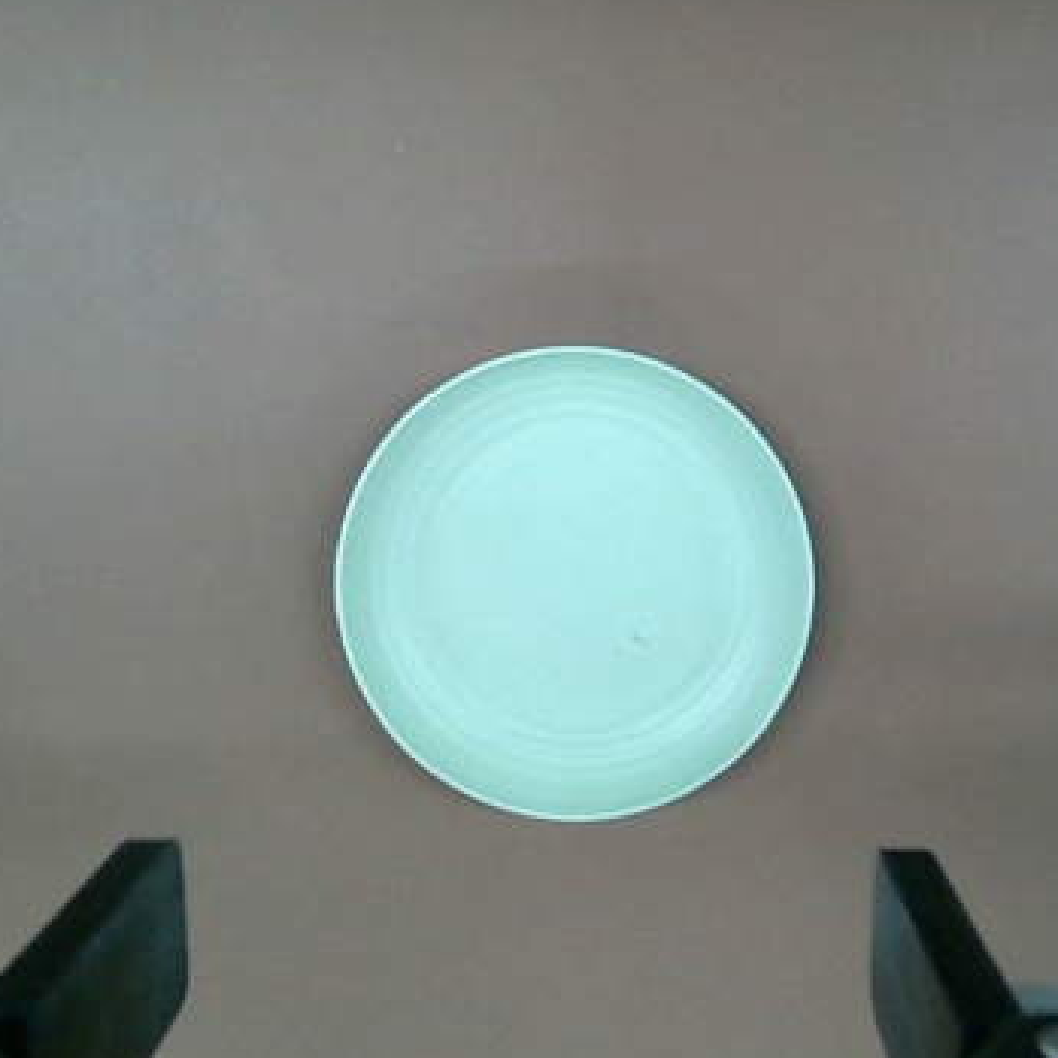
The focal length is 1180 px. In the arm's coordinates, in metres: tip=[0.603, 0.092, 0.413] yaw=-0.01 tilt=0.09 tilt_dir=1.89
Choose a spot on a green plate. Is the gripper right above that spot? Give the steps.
Green plate: pixel (574, 580)
Where the gripper would land: (613, 547)
Gap right in the image ≈ -0.020 m
Gap up in the image ≈ -0.015 m
Image right, in the arm's axes = (cos(yaw), sin(yaw)) = (cos(-0.01), sin(-0.01)) = (1.000, -0.010)
Image up, in the arm's axes = (-sin(yaw), cos(yaw)) = (0.010, 1.000)
Move = gap right × image right + gap up × image up = -0.020 × (1.000, -0.010) + (-0.015) × (0.010, 1.000) = (-0.020, -0.015) m
Goal = tip + move = (0.603, 0.092) + (-0.020, -0.015) = (0.583, 0.077) m
Distance to move = √((-0.020)² + (-0.015)²) = 0.025 m
Lined up (within 0.02 m)? 0.025 ≥ 0.02, so no
